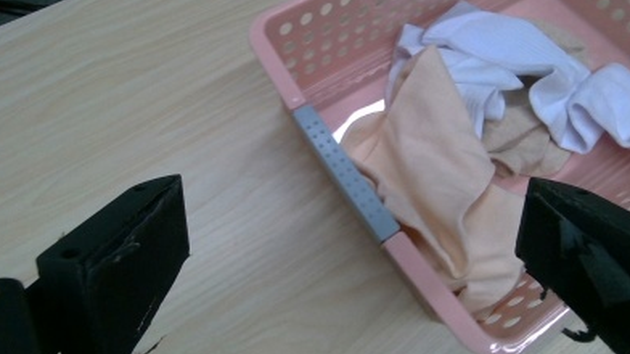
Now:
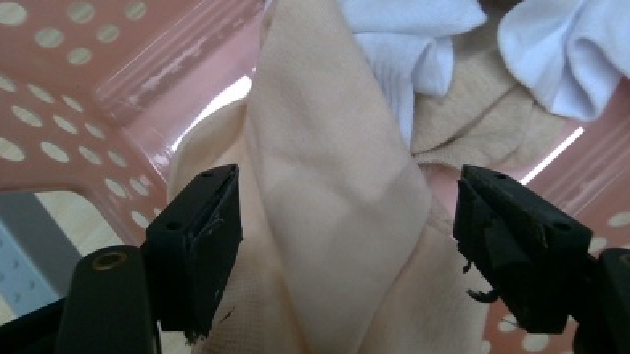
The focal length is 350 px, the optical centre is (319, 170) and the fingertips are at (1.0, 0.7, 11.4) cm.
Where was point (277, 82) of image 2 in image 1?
[410, 99]
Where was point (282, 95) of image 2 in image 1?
[413, 106]
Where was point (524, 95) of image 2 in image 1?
[544, 131]
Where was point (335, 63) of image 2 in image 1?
[445, 92]
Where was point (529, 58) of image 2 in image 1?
[547, 111]
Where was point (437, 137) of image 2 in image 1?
[495, 144]
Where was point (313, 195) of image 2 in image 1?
[430, 155]
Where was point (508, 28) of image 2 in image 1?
[534, 92]
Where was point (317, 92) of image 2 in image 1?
[436, 104]
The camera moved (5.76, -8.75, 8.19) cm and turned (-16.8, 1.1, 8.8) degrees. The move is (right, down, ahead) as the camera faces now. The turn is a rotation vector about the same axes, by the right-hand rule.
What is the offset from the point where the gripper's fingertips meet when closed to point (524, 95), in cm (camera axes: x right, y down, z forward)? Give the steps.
Match in image 1: (544, 131)
Lens distortion: small
Without the rotation = (544, 131) rotated by (16.8, -1.1, -8.8) degrees = (538, -16)
Shift in y = -16 - 95 = -111 px
Pixels from centre = -16 - 170 = -186 px
Depth = (focal length · move down - pixels from centre · move ahead) / shift = (350 · (-8.75) - (-186) · 8.19) / (-111) = (-3062.5 - (-1523.34)) / (-111) = -1539.16 / (-111) = 13.9 cm
Right of the camera = (x - centre x) · depth / focal length = (524 - 319) · 13.9 / 350 = 8.1 cm
Down from the camera = (y - centre y) · depth / focal length = (95 - 170) · 13.9 / 350 = -3.0 cm
Offset = (right, down, depth) - fingertips = (8.1, -3.0, 13.9) - (1.0, 0.7, 11.4) = (7.1, -3.7, 2.5) cm
Would closing now pinch that exact spot? no
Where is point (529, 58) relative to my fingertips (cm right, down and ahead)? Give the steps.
Match in image 1: (547, 111)
Lens distortion: small
Without the rotation = (547, 111) rotated by (16.8, -1.1, -8.8) degrees = (542, -41)
Shift in y = -41 - 58 = -99 px
Pixels from centre = -41 - 170 = -211 px
Depth = (focal length · move down - pixels from centre · move ahead) / shift = (350 · (-8.75) - (-211) · 8.19) / (-99) = (-3062.5 - (-1728.09)) / (-99) = -1334.41 / (-99) = 13.5 cm
Right of the camera = (x - centre x) · depth / focal length = (529 - 319) · 13.5 / 350 = 8.1 cm
Down from the camera = (y - centre y) · depth / focal length = (58 - 170) · 13.5 / 350 = -4.3 cm
Offset = (right, down, depth) - fingertips = (8.1, -4.3, 13.5) - (1.0, 0.7, 11.4) = (7.1, -5.0, 2.1) cm
Would closing now pinch that exact spot? no
